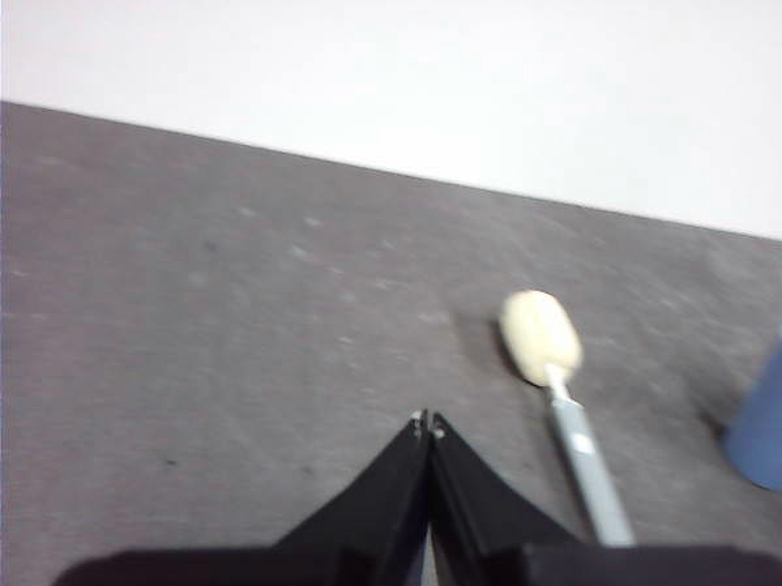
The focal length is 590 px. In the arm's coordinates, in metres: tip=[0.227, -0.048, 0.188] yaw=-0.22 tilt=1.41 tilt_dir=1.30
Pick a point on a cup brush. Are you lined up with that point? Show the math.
Cup brush: at (564, 393)
Where the gripper would land if it went straight down: below the image
Error right in the image ~ 0.147 m
Error up in the image ~ 0.260 m
Image right, in the arm's axes = (cos(yaw), sin(yaw)) = (cos(-0.22), sin(-0.22)) = (0.976, -0.218)
Image up, in the arm's axes = (-sin(yaw), cos(yaw)) = (0.218, 0.976)
Move = error right * image right + error up * image up = 0.147 * (0.976, -0.218) + 0.260 * (0.218, 0.976) = (0.200, 0.222) m
New position = tip + move = (0.227, -0.048) + (0.200, 0.222) = (0.427, 0.174) m
Distance to move = sqrt(0.200**2 + 0.222**2) = 0.299 m
Lined up (within 0.02 m)? 0.299 >= 0.02, so no
